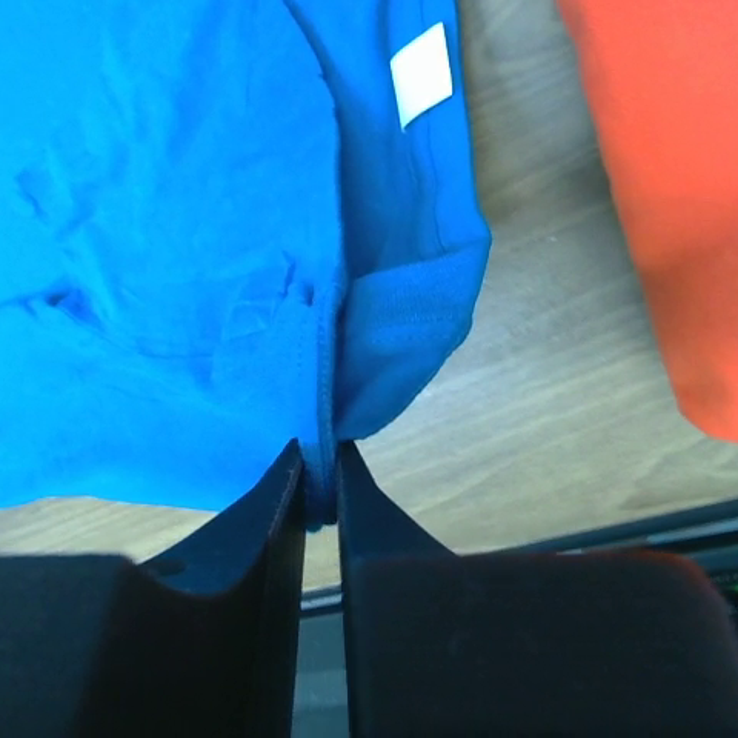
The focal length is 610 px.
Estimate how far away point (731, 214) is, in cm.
12.9
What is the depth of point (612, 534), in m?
0.258
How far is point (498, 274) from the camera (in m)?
0.232
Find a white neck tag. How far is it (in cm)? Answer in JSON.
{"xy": [423, 74], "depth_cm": 20.1}
